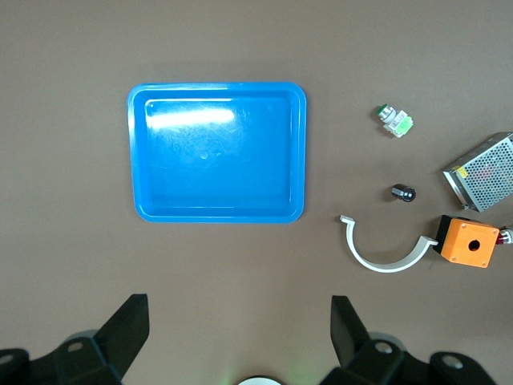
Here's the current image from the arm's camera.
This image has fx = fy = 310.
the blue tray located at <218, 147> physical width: 33.0 centimetres
